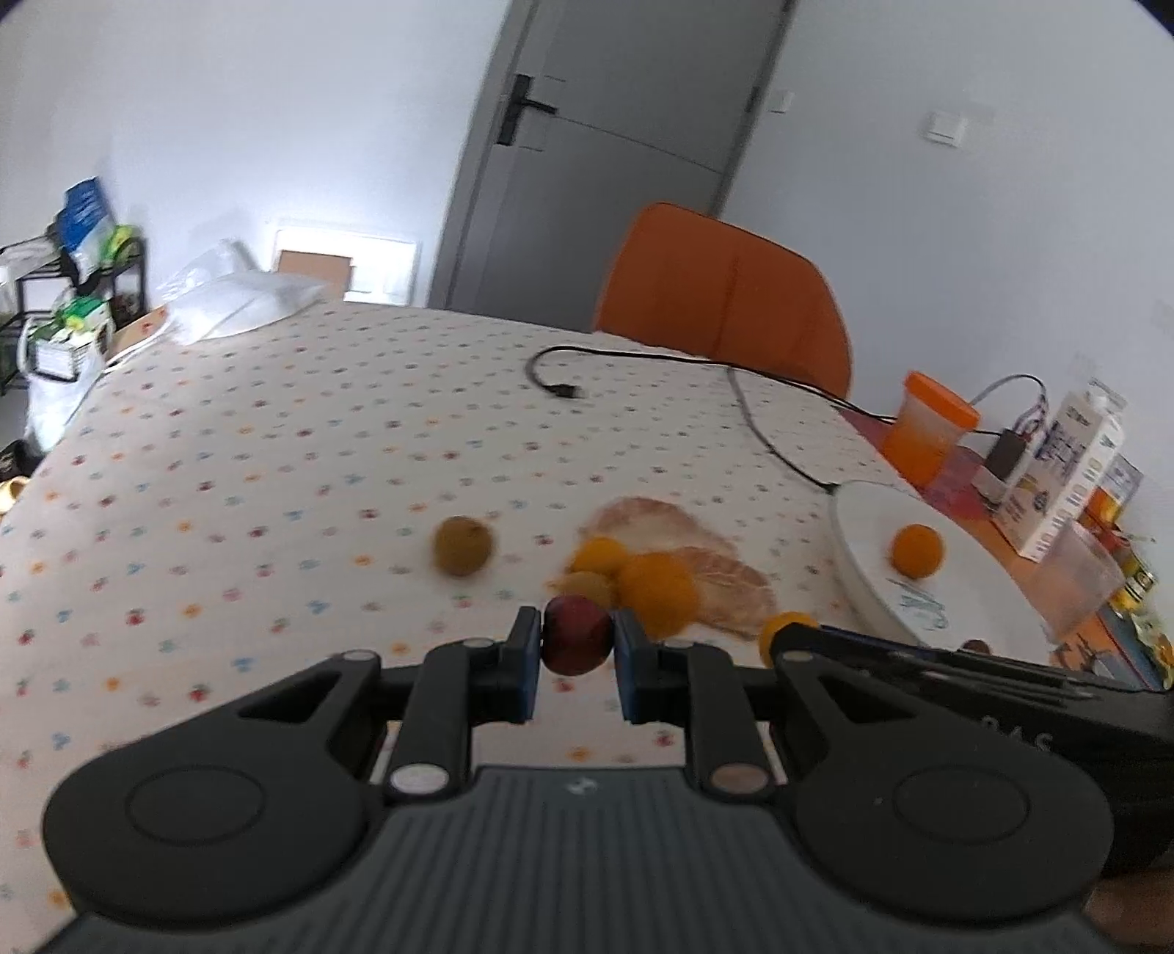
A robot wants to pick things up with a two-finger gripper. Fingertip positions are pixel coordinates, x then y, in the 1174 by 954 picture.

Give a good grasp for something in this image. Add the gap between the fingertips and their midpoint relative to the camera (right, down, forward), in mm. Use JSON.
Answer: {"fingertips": [[424, 517], [497, 605]], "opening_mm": 61, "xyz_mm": [-55, 31, 238]}

